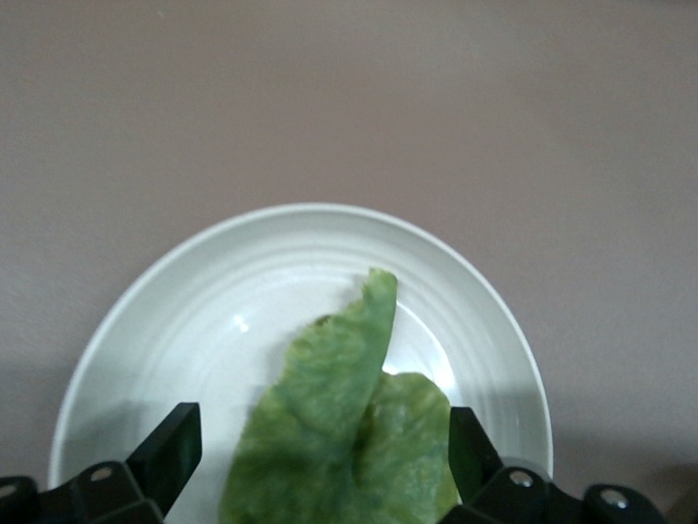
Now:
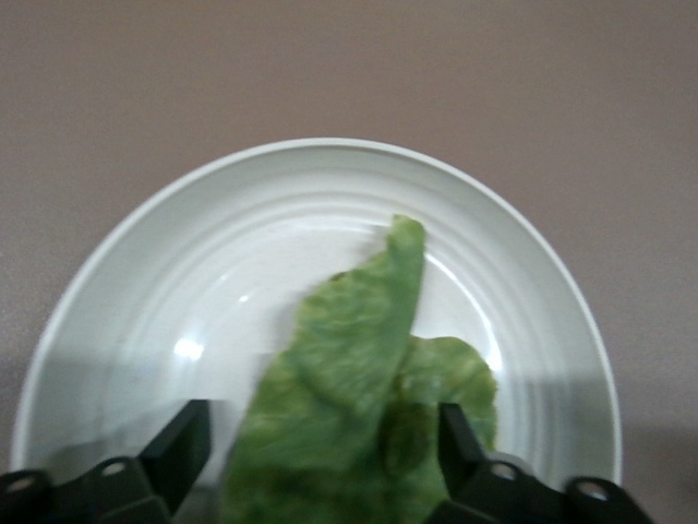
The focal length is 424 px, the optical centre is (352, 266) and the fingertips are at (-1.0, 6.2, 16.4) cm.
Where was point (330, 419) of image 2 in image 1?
[312, 442]
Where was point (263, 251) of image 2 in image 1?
[257, 297]
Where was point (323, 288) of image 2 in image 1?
[308, 332]
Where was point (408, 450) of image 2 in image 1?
[376, 468]
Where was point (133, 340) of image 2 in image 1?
[148, 369]
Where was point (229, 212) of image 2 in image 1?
[228, 264]
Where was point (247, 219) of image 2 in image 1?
[244, 270]
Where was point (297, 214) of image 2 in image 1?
[287, 265]
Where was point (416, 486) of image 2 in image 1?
[382, 499]
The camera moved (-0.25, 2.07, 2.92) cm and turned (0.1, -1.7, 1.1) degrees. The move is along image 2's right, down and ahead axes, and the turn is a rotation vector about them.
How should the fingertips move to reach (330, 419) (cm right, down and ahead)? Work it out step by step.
Same point in image 1: (312, 442)
Lens distortion: small
With the camera's turn undone = (312, 442) rotated by (-0.1, 1.7, -1.1) degrees = (328, 443)
Disparity in y = 443 − 419 = 24 px
Pixels from centre = 443 − 266 = 177 px
Depth = (focal length × move down − pixels from centre × move ahead) ÷ disparity = (424 × 2.07 − 177 × 2.92) ÷ 24 = (877.68 − 516.84) ÷ 24 = 360.84 ÷ 24 = 15.0 cm
Right of the camera = (x − centre x) × depth ÷ focal length = (330 − 352) × 15.0 ÷ 424 = -0.8 cm
Down from the camera = (y − centre y) × depth ÷ focal length = (419 − 266) × 15.0 ÷ 424 = 5.4 cm
Offset = (right, down, depth) − fingertips = (-0.8, 5.4, 15.0) − (-1.0, 6.2, 16.4) = (0.2, -0.8, -1.4) cm
Between the fingers? yes
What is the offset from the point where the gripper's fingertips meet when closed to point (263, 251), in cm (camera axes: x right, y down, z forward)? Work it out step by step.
Same point in image 1: (257, 297)
Lens distortion: small
With the camera's turn undone = (257, 297) rotated by (-0.1, 1.7, -1.1) degrees = (271, 299)
Disparity in y = 299 − 251 = 48 px
Pixels from centre = 299 − 266 = 33 px
Depth = (focal length × move down − pixels from centre × move ahead) ÷ disparity = (424 × 2.07 − 33 × 2.92) ÷ 48 = (877.68 − 96.36) ÷ 48 = 781.32 ÷ 48 = 16.3 cm
Right of the camera = (x − centre x) × depth ÷ focal length = (263 − 352) × 16.3 ÷ 424 = -3.4 cm
Down from the camera = (y − centre y) × depth ÷ focal length = (251 − 266) × 16.3 ÷ 424 = -0.6 cm
Offset = (right, down, depth) − fingertips = (-3.4, -0.6, 16.3) − (-1.0, 6.2, 16.4) = (-2.4, -6.8, -0.1) cm
Between the fingers? no
